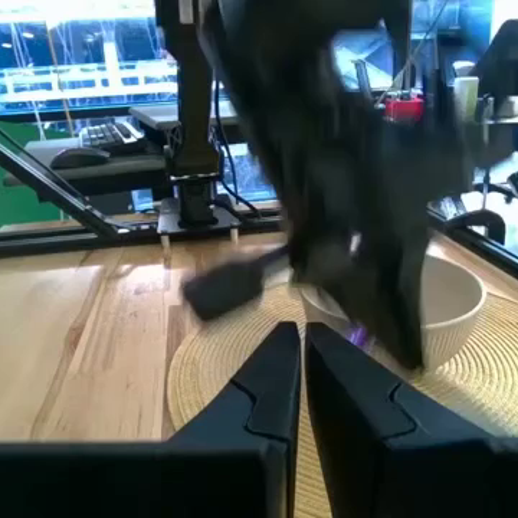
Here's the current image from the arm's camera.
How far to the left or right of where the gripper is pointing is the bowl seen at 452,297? 16 centimeters right
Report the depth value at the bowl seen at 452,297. about 41 centimeters
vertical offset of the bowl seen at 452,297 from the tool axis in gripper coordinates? 12 centimeters down
